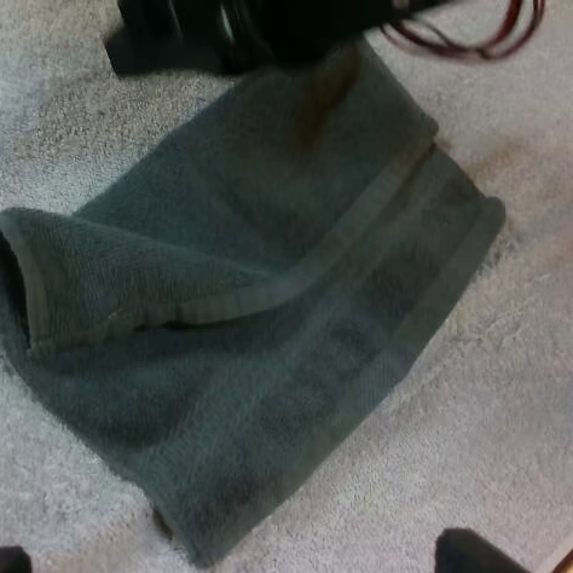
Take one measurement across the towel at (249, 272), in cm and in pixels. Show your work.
Real size ≈ 17.6 cm
Edge pixels: (144, 158), (374, 408)
Size in pixels = √((374 - 144)² + (408 - 158)²) = 340 px
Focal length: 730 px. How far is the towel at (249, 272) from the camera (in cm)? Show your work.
Depth = focal length × real size / size in pixels = 730 × 17.6 / 340 = 37.8 cm
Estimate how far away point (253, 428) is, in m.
0.354
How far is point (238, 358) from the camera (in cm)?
36.2
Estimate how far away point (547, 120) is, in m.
0.503
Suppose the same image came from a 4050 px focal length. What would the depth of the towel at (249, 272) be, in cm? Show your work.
Depth = focal length × real size / size in pixels = 4050 × 17.6 / 340 = 209.6 cm
